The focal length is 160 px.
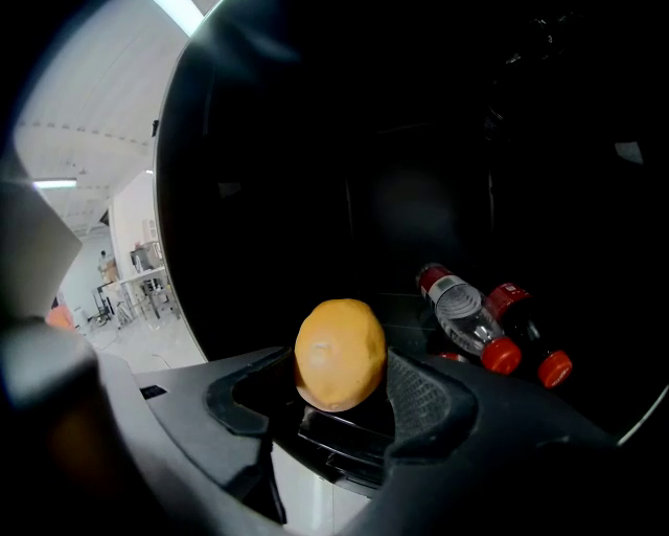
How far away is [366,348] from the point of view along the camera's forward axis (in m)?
0.090

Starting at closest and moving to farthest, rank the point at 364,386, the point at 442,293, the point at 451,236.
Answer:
the point at 364,386, the point at 442,293, the point at 451,236

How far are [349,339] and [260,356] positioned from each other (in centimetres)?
5.2

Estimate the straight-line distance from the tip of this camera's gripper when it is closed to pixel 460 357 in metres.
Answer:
0.162

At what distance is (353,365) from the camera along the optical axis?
0.279 feet

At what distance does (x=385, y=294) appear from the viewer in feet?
1.175

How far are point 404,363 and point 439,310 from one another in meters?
0.155

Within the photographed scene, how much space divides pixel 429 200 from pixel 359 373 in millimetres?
316

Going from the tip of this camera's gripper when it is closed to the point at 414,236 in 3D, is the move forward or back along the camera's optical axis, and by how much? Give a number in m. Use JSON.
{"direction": "forward", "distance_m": 0.194}

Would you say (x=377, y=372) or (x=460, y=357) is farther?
(x=460, y=357)

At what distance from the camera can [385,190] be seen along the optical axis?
0.295 metres

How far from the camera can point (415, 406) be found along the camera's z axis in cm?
6.2

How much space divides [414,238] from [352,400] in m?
0.304

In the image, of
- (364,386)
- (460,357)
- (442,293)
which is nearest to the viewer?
(364,386)

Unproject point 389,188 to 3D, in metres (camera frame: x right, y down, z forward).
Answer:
(0.106, -0.164, 0.291)

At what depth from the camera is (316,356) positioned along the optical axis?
3.44 inches

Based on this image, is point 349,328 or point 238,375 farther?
point 349,328

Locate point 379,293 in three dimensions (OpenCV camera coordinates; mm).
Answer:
(102, 57, 365)

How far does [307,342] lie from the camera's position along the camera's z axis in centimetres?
9.3

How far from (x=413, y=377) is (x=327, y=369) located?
1.89 inches

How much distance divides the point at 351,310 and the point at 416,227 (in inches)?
10.56

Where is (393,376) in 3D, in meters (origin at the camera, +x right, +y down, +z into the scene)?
(0.036, 0.067, 0.085)

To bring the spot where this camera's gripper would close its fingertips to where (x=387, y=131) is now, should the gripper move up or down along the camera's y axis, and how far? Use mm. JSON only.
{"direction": "up", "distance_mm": 329}

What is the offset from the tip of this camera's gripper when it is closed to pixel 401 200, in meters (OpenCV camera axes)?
(0.137, -0.192, 0.183)

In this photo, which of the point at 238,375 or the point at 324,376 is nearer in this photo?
the point at 238,375

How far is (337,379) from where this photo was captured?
8.3cm

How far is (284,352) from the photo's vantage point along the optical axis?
3.51 inches
